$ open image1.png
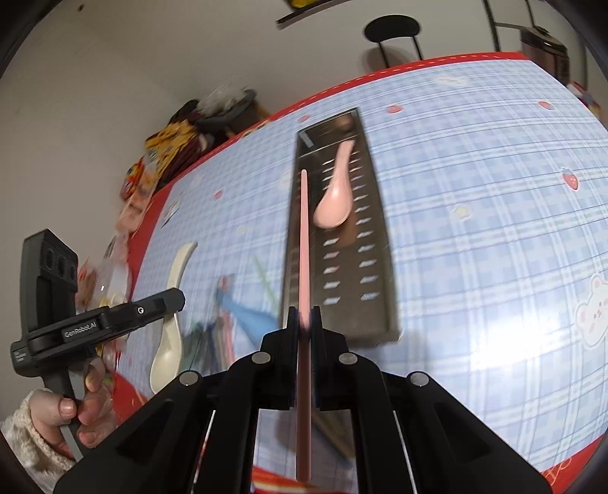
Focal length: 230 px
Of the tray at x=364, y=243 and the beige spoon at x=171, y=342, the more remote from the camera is the tray.
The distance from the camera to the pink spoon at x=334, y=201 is 23.7 cm.
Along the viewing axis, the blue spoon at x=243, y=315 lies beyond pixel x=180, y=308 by 7.4 cm.
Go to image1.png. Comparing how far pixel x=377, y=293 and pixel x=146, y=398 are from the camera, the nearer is pixel x=377, y=293.
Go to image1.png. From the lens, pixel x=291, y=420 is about 17.8 cm away.
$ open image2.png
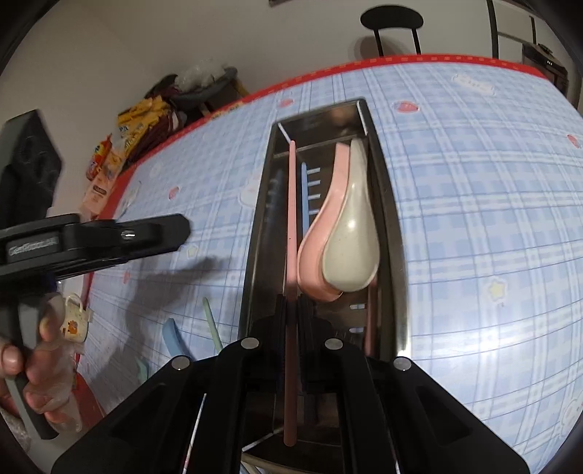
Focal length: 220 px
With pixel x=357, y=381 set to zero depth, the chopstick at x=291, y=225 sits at 9.4 cm.
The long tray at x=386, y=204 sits 12.0 cm from the camera.
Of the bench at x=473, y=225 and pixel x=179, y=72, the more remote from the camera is pixel x=179, y=72.
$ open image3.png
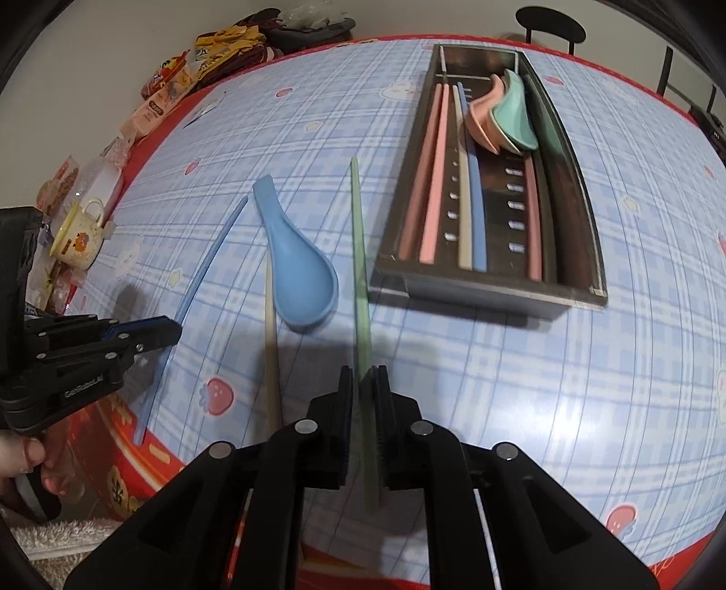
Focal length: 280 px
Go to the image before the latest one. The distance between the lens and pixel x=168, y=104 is 72.5 cm.
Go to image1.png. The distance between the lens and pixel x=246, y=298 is 27.3 cm.
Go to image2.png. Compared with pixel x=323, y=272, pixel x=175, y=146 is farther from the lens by 29.1 cm.
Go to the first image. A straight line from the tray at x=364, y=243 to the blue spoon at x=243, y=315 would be 15.2 cm long.
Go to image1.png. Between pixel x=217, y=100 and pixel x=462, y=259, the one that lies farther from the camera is pixel x=217, y=100.
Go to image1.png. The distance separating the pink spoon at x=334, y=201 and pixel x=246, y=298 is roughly 15.3 cm.
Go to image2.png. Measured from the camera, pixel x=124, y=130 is 69.5 cm away.
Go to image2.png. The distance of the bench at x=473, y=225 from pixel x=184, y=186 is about 36.2 cm.
